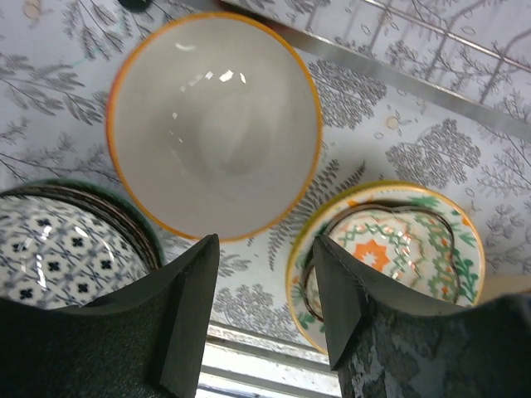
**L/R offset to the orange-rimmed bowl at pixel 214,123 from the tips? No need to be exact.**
Left: 0.04 m

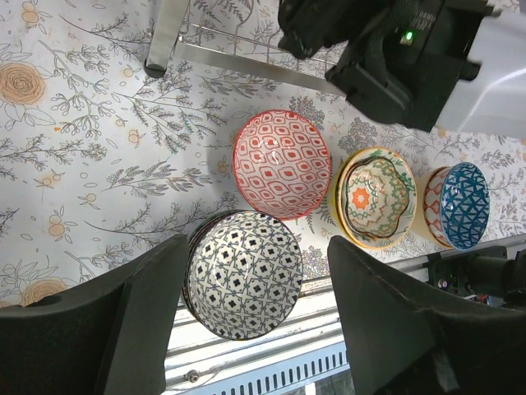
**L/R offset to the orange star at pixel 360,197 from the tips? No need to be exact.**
Right: 0.13 m

